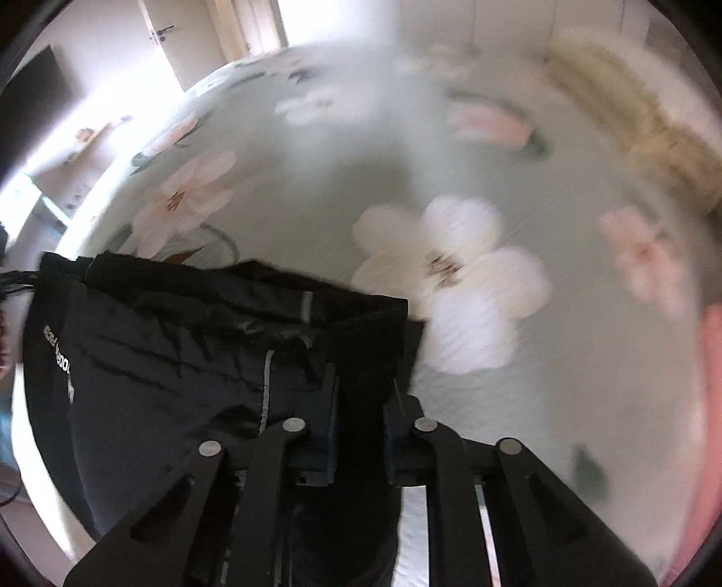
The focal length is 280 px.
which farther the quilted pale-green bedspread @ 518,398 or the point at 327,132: The point at 327,132
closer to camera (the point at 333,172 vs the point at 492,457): The point at 492,457
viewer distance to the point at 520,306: 0.24 m
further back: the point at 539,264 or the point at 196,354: The point at 539,264
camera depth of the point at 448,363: 0.22 m
